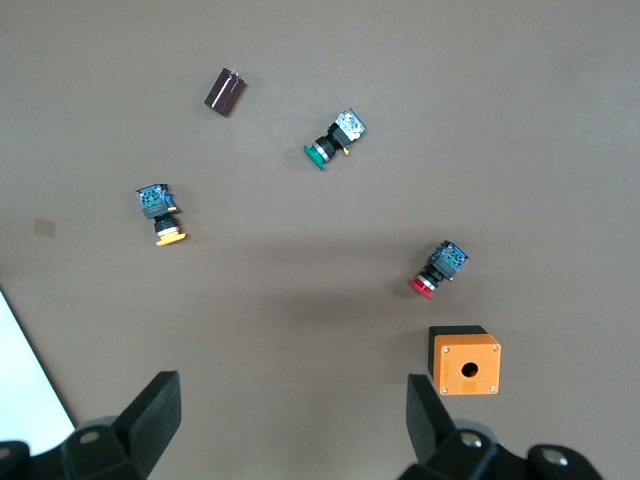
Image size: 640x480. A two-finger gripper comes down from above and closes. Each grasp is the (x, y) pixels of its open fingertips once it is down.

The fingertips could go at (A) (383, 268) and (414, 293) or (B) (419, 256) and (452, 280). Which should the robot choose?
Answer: B

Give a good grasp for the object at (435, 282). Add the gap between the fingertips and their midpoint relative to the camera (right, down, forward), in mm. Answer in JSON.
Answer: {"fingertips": [[414, 291], [455, 240]], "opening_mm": 90, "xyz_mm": [154, 34, 531]}

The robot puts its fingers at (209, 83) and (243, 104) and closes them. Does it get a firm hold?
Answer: Yes

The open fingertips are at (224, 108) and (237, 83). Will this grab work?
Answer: No

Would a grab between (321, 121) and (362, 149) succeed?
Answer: Yes

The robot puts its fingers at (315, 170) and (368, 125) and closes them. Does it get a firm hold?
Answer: Yes

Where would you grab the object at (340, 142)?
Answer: [[321, 123], [351, 159]]

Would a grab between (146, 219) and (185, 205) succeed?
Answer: Yes

